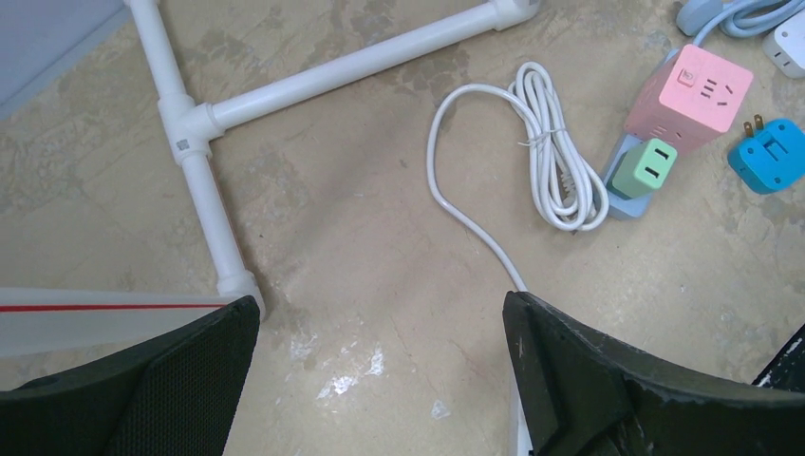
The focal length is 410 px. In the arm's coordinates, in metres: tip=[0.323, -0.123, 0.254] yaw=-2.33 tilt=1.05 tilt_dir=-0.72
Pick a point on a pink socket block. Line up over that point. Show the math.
Pink socket block: pixel (683, 113)
Where the gripper would land: (413, 311)
Error right in the picture ~ 0.216 m
Error up in the picture ~ 0.150 m
Picture right, in the arm's axes = (cos(yaw), sin(yaw)) = (cos(-2.33), sin(-2.33)) = (-0.688, -0.725)
Picture up, in the arm's axes = (-sin(yaw), cos(yaw)) = (0.725, -0.688)
Move = error right * picture right + error up * picture up = 0.216 * (-0.688, -0.725) + 0.150 * (0.725, -0.688) = (-0.040, -0.260) m
New position = tip + move = (0.323, -0.123) + (-0.040, -0.260) = (0.283, -0.383) m
Length of the move = sqrt((-0.040)**2 + (-0.260)**2) = 0.263 m
Lined up before the move (within 0.02 m)? 0.263 >= 0.02, so no
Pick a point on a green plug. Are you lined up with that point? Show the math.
Green plug: pixel (646, 161)
Where the gripper would land: (413, 311)
Error right in the picture ~ 0.190 m
Error up in the picture ~ 0.115 m
Picture right, in the arm's axes = (cos(yaw), sin(yaw)) = (cos(-2.33), sin(-2.33)) = (-0.688, -0.725)
Picture up, in the arm's axes = (-sin(yaw), cos(yaw)) = (0.725, -0.688)
Move = error right * picture right + error up * picture up = 0.190 * (-0.688, -0.725) + 0.115 * (0.725, -0.688) = (-0.047, -0.217) m
New position = tip + move = (0.323, -0.123) + (-0.047, -0.217) = (0.276, -0.340) m
Length of the move = sqrt((-0.047)**2 + (-0.217)**2) = 0.222 m
Lined up (within 0.02 m)? 0.222 >= 0.02, so no
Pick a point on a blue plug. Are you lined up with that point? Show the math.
Blue plug: pixel (767, 159)
Where the gripper would land: (413, 311)
Error right in the picture ~ 0.336 m
Error up in the picture ~ 0.140 m
Picture right, in the arm's axes = (cos(yaw), sin(yaw)) = (cos(-2.33), sin(-2.33)) = (-0.688, -0.725)
Picture up, in the arm's axes = (-sin(yaw), cos(yaw)) = (0.725, -0.688)
Move = error right * picture right + error up * picture up = 0.336 * (-0.688, -0.725) + 0.140 * (0.725, -0.688) = (-0.130, -0.340) m
New position = tip + move = (0.323, -0.123) + (-0.130, -0.340) = (0.193, -0.463) m
Length of the move = sqrt((-0.130)**2 + (-0.340)**2) = 0.364 m
Lined up (within 0.02 m)? 0.364 >= 0.02, so no
